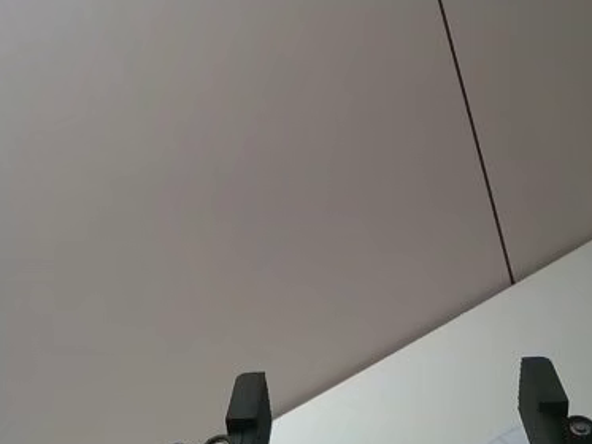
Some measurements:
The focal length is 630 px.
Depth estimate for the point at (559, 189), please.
66 centimeters
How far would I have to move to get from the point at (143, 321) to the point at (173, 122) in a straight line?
16 centimeters
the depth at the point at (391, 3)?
55 centimeters
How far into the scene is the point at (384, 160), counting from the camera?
58 centimeters
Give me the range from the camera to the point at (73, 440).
52 centimeters
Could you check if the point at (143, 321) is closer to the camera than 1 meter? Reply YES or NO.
YES
